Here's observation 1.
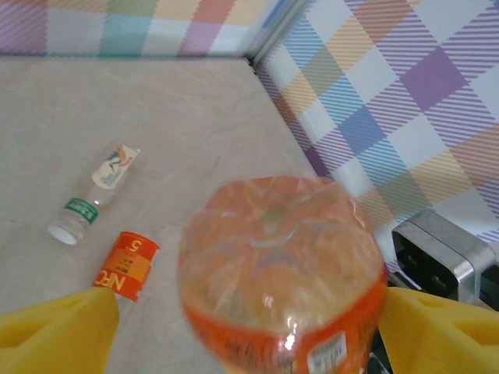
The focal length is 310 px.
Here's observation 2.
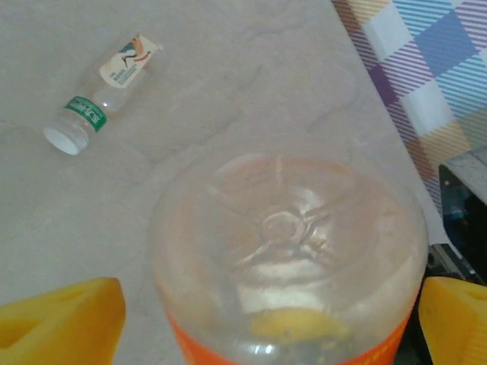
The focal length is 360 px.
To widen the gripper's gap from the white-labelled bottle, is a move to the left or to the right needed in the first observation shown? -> right
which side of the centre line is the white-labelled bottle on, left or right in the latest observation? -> left
